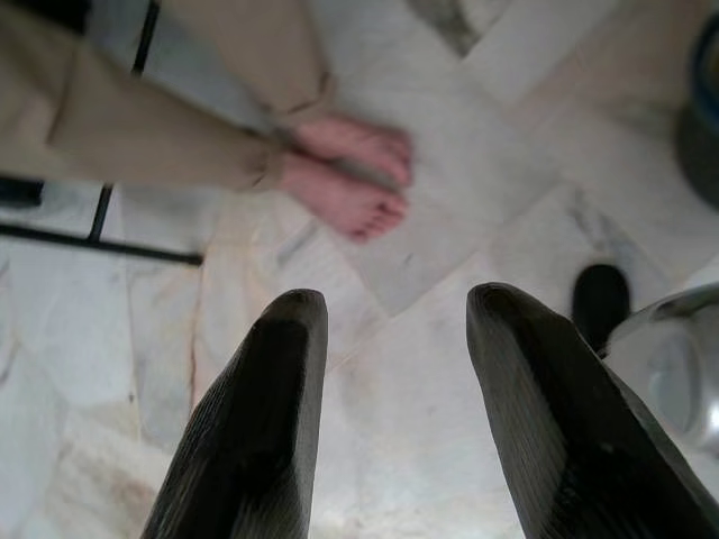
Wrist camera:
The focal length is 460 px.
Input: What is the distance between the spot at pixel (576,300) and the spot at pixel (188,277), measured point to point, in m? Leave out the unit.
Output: 0.631
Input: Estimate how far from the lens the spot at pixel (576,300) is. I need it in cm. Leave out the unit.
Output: 59.0
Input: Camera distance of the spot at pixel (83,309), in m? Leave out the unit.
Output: 0.874
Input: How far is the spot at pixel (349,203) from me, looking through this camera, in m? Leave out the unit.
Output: 0.673
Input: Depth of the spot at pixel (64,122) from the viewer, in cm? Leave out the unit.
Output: 36.0
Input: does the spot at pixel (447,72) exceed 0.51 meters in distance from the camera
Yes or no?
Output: Yes.
